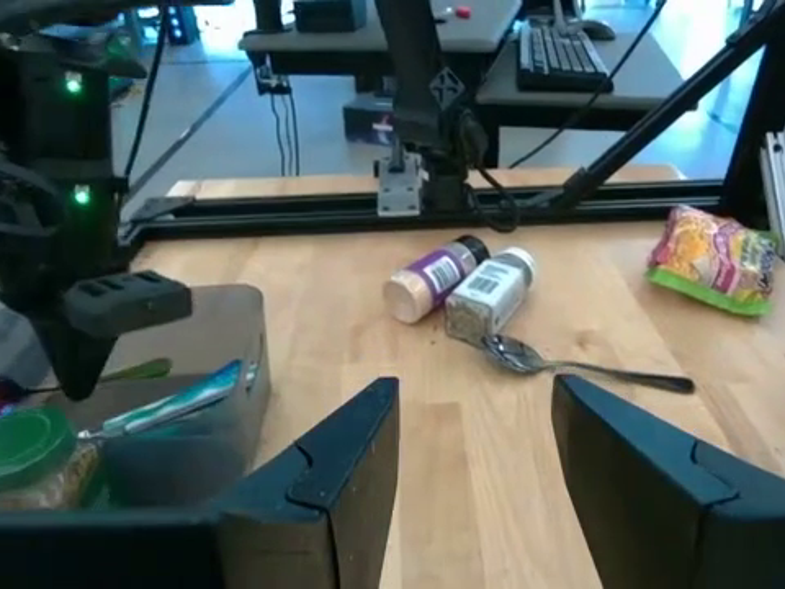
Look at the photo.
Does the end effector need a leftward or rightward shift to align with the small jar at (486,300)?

Confirmed: right.

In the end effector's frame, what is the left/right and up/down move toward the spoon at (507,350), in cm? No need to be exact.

Go 6 centimeters right and 13 centimeters down.

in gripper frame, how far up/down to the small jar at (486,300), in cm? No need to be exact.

You'd move 10 centimeters down.

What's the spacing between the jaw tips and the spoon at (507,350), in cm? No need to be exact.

33 centimeters in a straight line.

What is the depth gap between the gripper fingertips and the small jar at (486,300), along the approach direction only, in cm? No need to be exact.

I'd say 32 centimeters.

